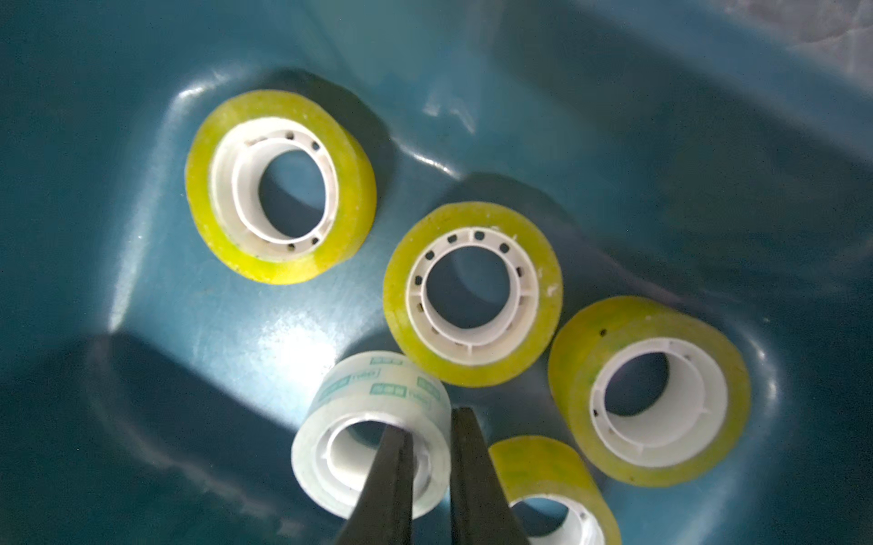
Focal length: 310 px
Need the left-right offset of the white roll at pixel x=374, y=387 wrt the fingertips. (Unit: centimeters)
Left by 1.7 cm
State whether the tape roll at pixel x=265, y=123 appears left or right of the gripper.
Left
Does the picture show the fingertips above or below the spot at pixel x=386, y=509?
Above
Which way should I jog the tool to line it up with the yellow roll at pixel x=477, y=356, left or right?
Right
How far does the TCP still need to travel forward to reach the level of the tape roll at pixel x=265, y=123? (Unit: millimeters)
27 mm
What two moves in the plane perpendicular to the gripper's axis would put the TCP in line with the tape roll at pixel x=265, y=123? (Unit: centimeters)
Left by 4.6 cm, then up by 8.3 cm
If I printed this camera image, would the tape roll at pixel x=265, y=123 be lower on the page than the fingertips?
No
